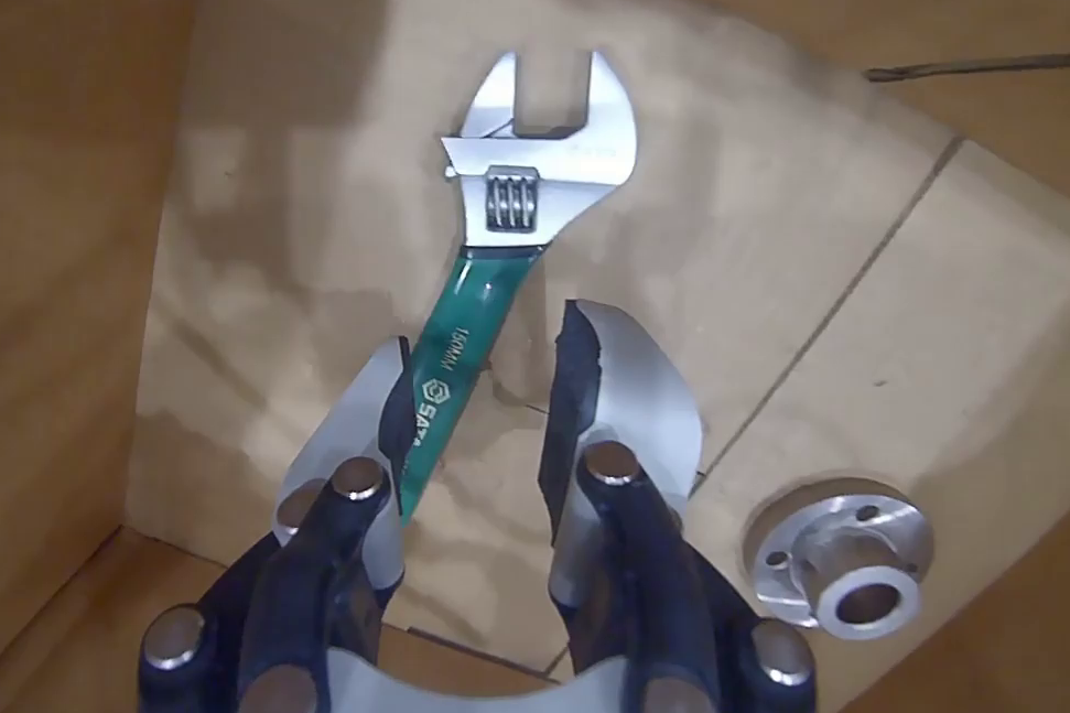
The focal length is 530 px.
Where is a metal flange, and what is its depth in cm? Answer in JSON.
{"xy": [833, 558], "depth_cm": 15.2}
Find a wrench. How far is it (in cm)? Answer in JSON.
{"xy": [528, 147], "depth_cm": 11.9}
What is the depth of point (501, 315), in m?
0.14
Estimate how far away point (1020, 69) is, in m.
0.08
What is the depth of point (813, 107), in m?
0.12
